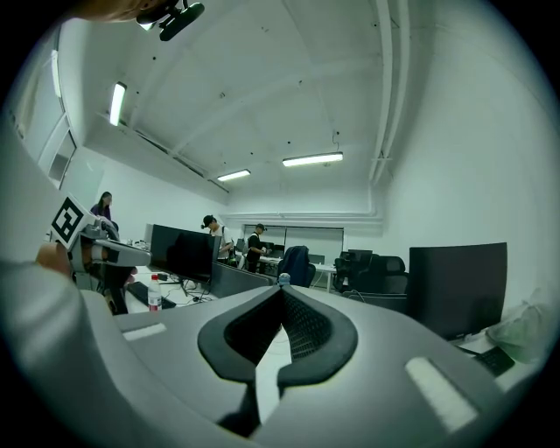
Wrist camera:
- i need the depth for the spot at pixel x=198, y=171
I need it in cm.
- 395.8 centimeters.
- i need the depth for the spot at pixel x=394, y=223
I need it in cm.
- 212.6 centimeters.
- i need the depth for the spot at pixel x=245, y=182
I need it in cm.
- 459.0 centimeters.
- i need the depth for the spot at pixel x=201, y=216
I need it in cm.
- 412.6 centimeters.
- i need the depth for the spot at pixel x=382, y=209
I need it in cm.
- 273.5 centimeters.
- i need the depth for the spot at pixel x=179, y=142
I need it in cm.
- 267.9 centimeters.
